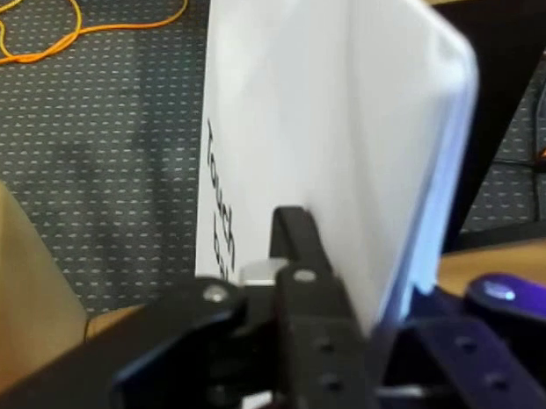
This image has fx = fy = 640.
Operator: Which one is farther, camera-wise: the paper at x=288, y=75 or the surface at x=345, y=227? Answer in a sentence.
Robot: Of the paper at x=288, y=75 and the surface at x=345, y=227, the one farther from the camera is the paper at x=288, y=75.
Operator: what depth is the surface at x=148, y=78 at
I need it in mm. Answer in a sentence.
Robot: Relative to the camera, the surface at x=148, y=78 sits at a depth of 1423 mm.
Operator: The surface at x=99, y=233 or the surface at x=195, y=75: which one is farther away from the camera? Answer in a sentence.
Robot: When the surface at x=99, y=233 and the surface at x=195, y=75 are compared by camera distance, the farther is the surface at x=195, y=75.
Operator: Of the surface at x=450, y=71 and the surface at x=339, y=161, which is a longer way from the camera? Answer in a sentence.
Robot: Of the surface at x=450, y=71 and the surface at x=339, y=161, the one sitting further away is the surface at x=339, y=161.
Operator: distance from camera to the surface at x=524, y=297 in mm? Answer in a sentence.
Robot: The distance between the lens and the surface at x=524, y=297 is 125 mm.
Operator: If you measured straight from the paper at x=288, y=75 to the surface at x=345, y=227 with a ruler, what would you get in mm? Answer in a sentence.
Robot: A straight line from the paper at x=288, y=75 to the surface at x=345, y=227 would be 47 mm long.
